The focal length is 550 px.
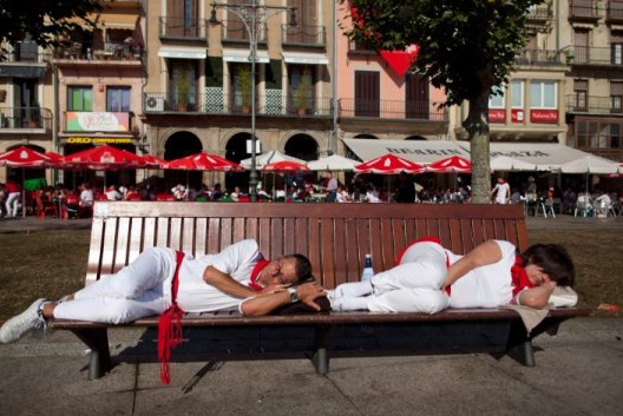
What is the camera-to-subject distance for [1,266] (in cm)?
682

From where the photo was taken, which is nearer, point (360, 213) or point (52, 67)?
point (360, 213)

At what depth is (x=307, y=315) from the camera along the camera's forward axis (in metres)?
3.19

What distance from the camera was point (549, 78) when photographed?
31.4 metres

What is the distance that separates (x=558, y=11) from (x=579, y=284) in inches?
1211

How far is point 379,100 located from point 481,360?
26848 millimetres

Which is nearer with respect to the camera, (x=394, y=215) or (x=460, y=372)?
(x=460, y=372)

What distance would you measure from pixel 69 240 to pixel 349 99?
21.8 metres

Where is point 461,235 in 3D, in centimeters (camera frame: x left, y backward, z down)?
(-122, -454, 22)

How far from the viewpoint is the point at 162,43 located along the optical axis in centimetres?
2764

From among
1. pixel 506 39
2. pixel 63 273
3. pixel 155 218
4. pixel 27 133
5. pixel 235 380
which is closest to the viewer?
pixel 235 380

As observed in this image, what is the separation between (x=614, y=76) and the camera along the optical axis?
109 ft

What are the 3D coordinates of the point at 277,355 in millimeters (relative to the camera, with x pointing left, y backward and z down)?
(235, -3872, 1026)

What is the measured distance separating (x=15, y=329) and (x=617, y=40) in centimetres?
3797

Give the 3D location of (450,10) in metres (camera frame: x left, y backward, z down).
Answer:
(-2.33, -9.32, -3.34)

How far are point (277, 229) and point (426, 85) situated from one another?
90.2ft

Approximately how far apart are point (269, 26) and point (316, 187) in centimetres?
1029

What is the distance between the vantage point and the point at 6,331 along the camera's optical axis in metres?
3.07

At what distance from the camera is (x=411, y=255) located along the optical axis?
12.2ft

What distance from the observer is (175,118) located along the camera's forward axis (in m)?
27.4

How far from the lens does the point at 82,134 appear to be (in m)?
27.1

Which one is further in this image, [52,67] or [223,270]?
[52,67]

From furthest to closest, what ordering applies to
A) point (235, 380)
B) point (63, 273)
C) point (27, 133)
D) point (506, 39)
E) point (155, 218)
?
1. point (27, 133)
2. point (506, 39)
3. point (63, 273)
4. point (155, 218)
5. point (235, 380)
